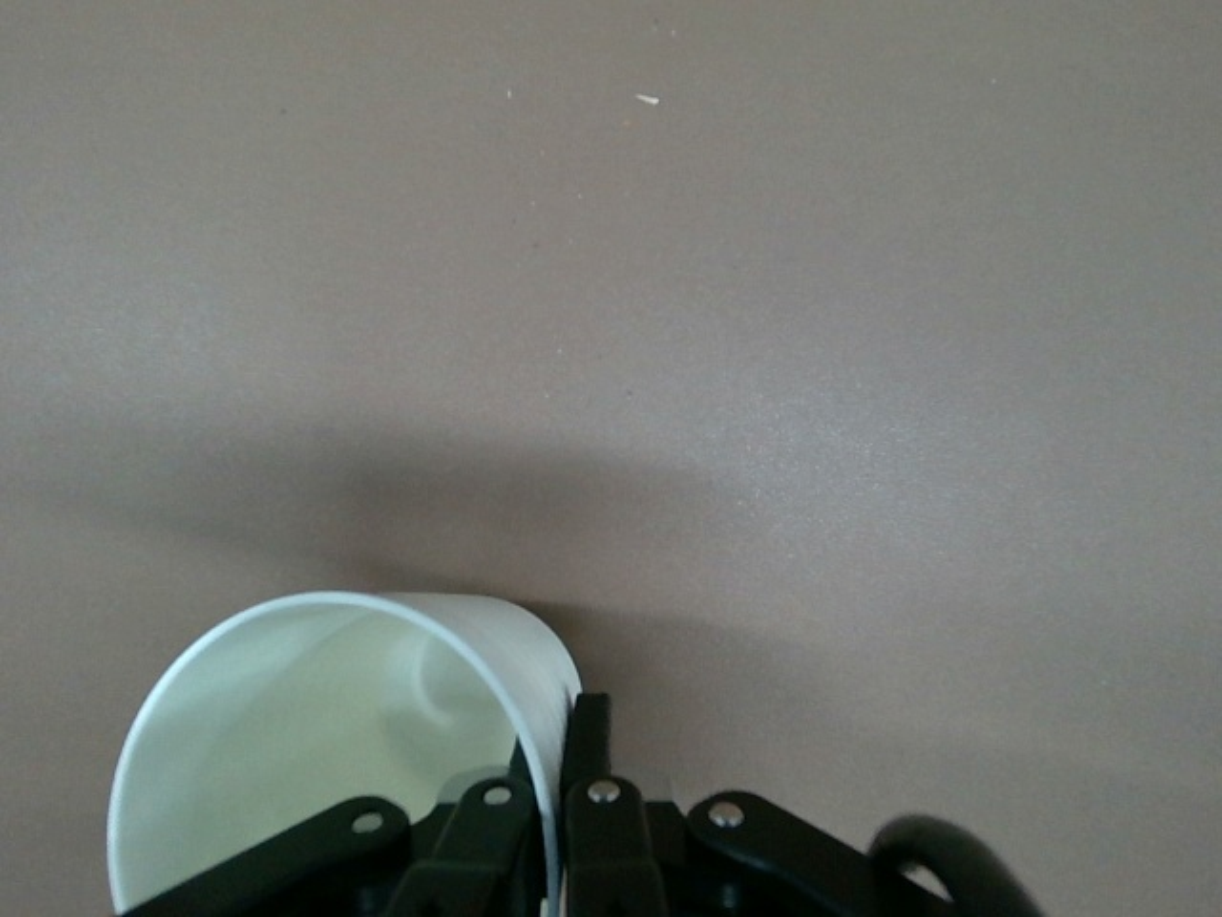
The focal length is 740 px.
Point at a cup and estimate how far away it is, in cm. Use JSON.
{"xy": [319, 698], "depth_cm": 17.9}
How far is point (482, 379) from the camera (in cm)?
20.4
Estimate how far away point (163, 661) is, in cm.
20.5
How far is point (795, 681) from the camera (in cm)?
20.0
